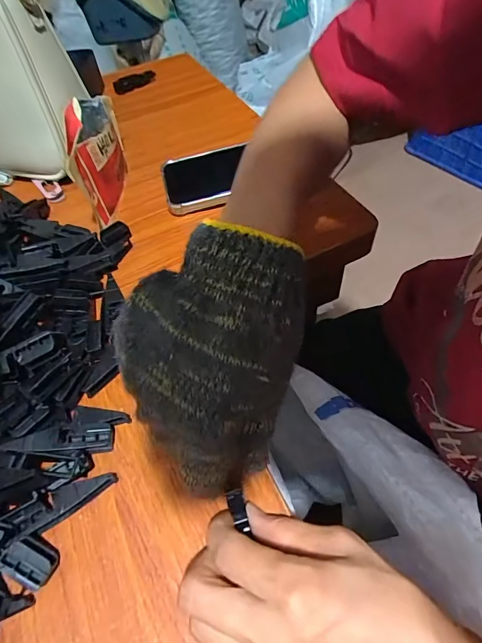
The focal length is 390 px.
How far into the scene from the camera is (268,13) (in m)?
1.793

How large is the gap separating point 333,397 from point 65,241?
275mm

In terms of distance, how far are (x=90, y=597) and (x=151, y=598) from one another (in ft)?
0.110

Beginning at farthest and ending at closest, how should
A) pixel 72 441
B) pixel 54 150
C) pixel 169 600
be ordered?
pixel 54 150 > pixel 72 441 > pixel 169 600

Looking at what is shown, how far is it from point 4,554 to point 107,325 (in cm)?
15.8

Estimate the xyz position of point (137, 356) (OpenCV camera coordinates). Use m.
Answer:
(-0.049, 0.016, 0.183)

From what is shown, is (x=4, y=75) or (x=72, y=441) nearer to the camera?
(x=72, y=441)

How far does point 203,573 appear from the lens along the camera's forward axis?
7.23 inches

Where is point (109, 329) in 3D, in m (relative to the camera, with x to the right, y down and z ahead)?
(-0.103, 0.006, 0.306)

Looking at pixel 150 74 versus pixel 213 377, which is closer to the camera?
pixel 213 377

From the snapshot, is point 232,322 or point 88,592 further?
point 88,592

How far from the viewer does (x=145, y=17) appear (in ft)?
2.493

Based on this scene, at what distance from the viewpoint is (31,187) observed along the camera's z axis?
0.447 m

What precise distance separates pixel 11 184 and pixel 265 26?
187.4 cm

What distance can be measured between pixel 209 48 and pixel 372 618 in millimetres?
2007

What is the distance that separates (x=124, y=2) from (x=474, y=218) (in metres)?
1.006

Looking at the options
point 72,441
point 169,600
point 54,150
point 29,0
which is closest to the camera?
point 169,600

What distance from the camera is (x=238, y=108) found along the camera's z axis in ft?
1.675

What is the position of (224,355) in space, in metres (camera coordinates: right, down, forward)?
(-0.007, 0.014, 0.166)

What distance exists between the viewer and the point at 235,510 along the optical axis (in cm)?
22.2

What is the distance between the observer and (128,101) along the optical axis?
548mm

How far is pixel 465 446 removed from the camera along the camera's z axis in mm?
242

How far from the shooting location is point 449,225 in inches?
44.33
